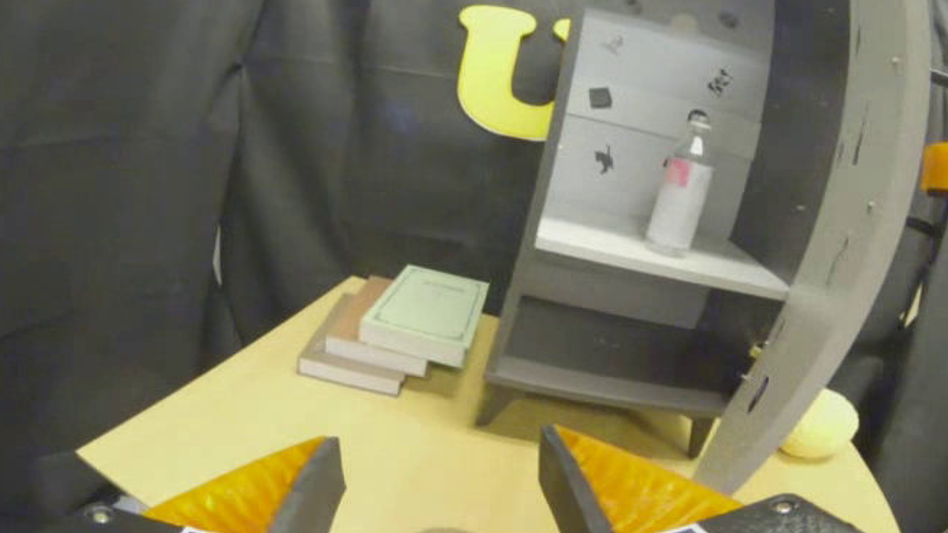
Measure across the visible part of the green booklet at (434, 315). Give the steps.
Physical size ≈ 17.0 cm
Edges: (379, 300), (477, 327)
Size in the image = √((477 - 379)² + (327 - 300)²) = 102 px
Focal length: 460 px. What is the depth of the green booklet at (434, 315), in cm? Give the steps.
Distance = focal length · physical size / size in the image = 460 · 17.0 / 102 = 76.7 cm
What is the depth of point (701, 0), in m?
0.65
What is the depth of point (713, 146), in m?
0.69
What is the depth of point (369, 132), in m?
1.02
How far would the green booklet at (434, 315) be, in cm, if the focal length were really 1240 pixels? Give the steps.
Distance = focal length · physical size / size in the image = 1240 · 17.0 / 102 = 206.7 cm
